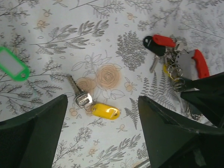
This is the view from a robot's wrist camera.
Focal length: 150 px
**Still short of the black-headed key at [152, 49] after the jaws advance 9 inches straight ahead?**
Nope

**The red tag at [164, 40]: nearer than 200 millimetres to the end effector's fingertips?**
Yep

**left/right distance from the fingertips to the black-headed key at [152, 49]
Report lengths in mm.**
Roughly 85 millimetres to the right for the black-headed key at [152, 49].

